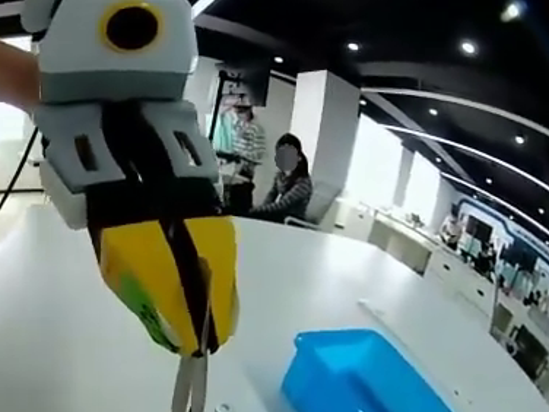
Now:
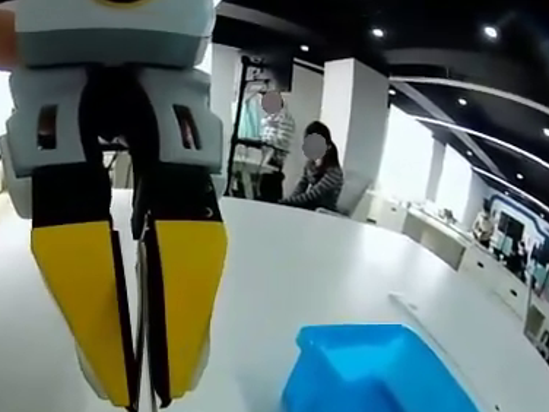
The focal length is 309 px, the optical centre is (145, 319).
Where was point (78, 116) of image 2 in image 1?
moved
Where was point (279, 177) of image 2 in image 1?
[249, 187]
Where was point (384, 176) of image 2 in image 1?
[352, 183]
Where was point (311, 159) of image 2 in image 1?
[282, 170]
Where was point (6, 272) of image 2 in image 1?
[30, 287]
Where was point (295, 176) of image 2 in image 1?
[266, 186]
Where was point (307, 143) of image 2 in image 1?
[279, 155]
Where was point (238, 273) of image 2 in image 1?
hidden
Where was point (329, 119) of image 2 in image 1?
[299, 130]
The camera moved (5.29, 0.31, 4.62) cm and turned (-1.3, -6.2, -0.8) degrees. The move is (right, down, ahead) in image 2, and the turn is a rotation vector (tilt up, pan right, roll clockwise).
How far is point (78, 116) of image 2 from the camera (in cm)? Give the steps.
Match in image 1: it moved, so can't triangulate
Depth ≈ 8.5 cm
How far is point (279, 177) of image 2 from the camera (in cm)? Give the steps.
Match in image 1: (249, 187)
Lens distortion: too large to triangulate
Depth ≈ 213.9 cm
